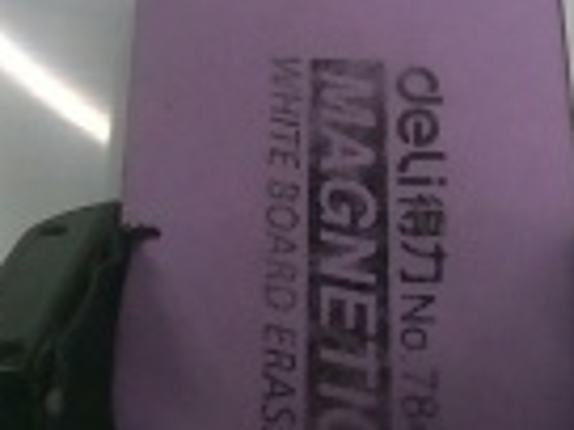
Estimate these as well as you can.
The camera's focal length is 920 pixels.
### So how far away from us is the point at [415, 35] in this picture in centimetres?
9.2 cm

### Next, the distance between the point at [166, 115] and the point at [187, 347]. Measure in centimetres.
2.3 cm

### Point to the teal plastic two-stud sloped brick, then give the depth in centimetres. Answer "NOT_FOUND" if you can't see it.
NOT_FOUND

